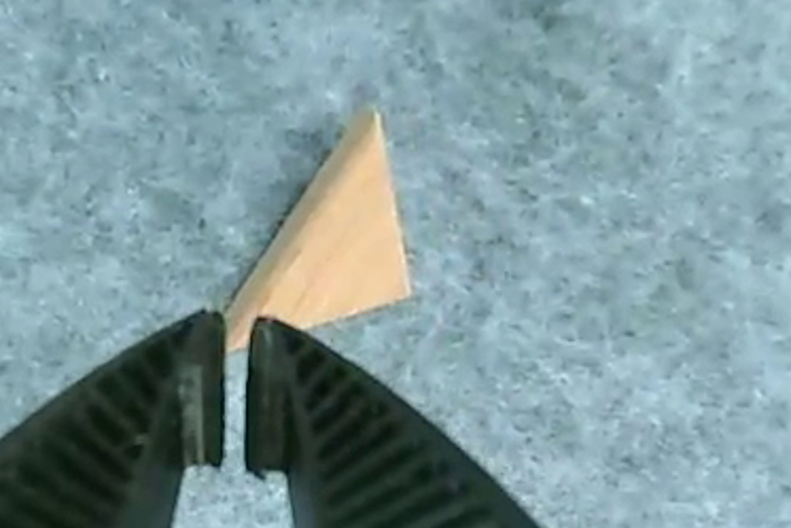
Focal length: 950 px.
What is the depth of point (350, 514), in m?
0.09
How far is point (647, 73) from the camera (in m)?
0.16
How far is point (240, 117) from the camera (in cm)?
15.9
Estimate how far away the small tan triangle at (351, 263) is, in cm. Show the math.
Real size ~ 2.5 cm
Edge pixels: (286, 219), (404, 298)
Size in the image = sqrt((404 - 286)**2 + (298 - 219)**2) = 142 px
Depth = focal length * real size / size in the image = 950 * 2.5 / 142 = 16.7 cm
